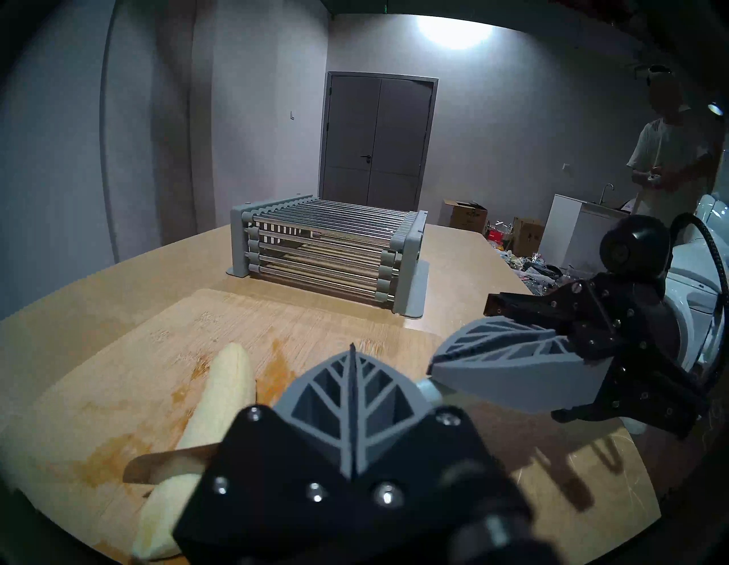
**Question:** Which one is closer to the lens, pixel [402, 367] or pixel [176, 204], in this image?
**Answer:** Closer: pixel [402, 367]

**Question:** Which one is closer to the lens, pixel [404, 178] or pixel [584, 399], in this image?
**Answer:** Closer: pixel [584, 399]

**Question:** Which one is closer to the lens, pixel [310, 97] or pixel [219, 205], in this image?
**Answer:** Closer: pixel [219, 205]

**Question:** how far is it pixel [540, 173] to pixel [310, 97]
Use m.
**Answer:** I'd say 3.37 m.

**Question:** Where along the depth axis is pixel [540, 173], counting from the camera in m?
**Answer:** That's 3.62 m.

